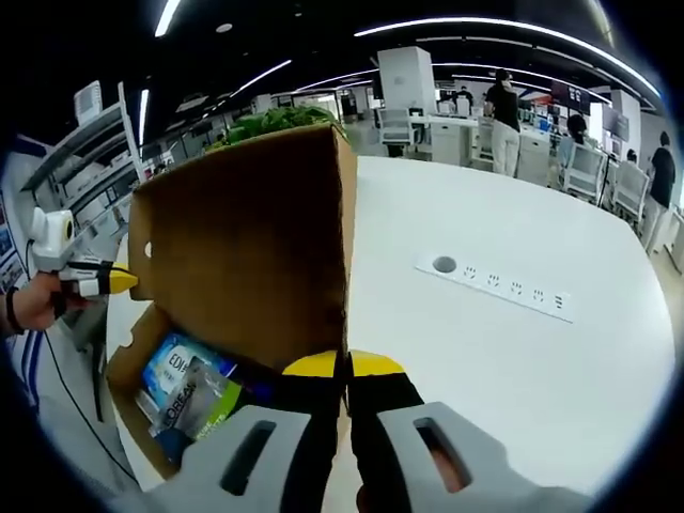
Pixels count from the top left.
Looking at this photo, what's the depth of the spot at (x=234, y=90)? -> 447.1 centimetres
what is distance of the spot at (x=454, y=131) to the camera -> 224.6 centimetres
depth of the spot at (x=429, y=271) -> 33.4 centimetres
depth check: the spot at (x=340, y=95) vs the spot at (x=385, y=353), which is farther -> the spot at (x=340, y=95)
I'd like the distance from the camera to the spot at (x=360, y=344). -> 25.7 centimetres
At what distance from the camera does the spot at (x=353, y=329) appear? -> 27.6 centimetres
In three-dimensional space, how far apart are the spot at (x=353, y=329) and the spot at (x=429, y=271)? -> 15.1 centimetres
